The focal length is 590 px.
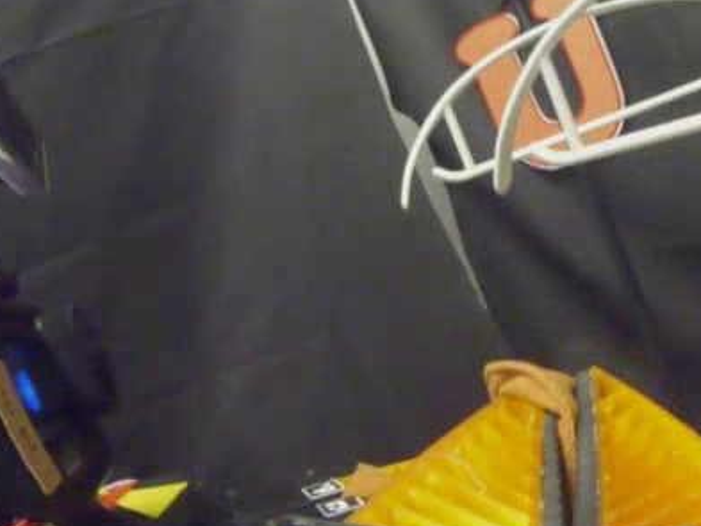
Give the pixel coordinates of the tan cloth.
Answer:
(528,380)

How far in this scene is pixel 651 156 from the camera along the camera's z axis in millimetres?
726

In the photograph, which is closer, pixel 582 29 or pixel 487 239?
pixel 582 29

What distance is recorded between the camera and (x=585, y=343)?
3.300 feet

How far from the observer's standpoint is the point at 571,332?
1.025 metres

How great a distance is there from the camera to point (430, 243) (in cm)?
109.3

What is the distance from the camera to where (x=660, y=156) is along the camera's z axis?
71.2 cm

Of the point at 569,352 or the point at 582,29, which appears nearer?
the point at 582,29

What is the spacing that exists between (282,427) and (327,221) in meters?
0.528

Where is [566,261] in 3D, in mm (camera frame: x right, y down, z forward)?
(376, 2, 960)

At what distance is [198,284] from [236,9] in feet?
2.077

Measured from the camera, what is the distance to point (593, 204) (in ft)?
2.812

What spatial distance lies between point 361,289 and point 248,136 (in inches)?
15.22

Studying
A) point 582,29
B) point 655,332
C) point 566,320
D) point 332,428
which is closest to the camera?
point 582,29

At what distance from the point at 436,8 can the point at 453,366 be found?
77.5 cm

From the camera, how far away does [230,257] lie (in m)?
1.144

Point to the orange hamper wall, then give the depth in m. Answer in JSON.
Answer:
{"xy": [666, 476], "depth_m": 0.085}

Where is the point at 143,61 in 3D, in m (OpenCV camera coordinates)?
(-0.471, -0.436, 1.105)

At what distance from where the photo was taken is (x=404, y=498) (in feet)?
0.309
